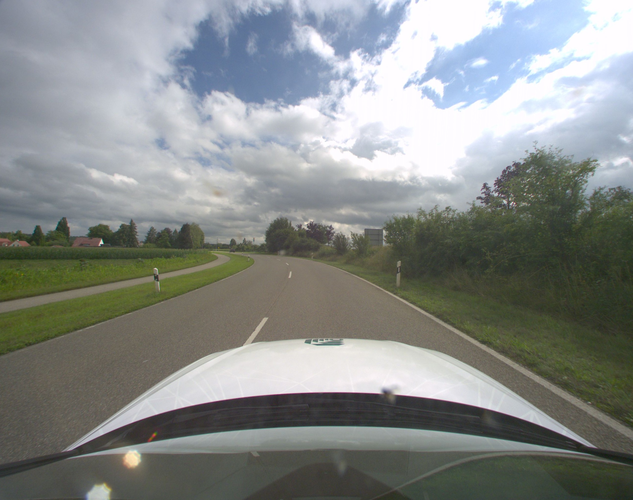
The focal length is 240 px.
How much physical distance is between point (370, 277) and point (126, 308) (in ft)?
31.9

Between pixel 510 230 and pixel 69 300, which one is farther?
pixel 69 300

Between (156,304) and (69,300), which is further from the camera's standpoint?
(69,300)

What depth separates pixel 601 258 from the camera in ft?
19.7

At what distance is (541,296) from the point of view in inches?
227

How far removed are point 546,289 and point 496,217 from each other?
3.96 meters

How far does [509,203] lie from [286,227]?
71.1 metres

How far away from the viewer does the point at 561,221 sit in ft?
21.7

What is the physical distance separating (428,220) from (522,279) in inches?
261

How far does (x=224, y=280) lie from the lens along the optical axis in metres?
12.9

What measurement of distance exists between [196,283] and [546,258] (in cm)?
1340

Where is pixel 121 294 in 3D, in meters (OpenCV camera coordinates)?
(-7.96, 1.80, 9.48)

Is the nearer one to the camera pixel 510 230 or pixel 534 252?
pixel 534 252

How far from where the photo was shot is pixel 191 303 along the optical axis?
23.8 ft

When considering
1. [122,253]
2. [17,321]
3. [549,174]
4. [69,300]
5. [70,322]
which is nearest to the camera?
[70,322]

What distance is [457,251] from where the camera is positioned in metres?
9.89

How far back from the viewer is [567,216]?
22.6ft

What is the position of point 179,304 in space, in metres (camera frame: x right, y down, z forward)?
(-4.22, 1.66, 7.09)

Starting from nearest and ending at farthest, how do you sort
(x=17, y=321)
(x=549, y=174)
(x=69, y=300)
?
(x=17, y=321), (x=549, y=174), (x=69, y=300)

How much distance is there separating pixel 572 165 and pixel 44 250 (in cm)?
7299

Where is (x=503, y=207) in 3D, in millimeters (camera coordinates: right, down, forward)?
(6488, -1454, 8424)

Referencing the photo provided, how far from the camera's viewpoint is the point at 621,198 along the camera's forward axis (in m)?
5.19

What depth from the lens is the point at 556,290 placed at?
5.83 m
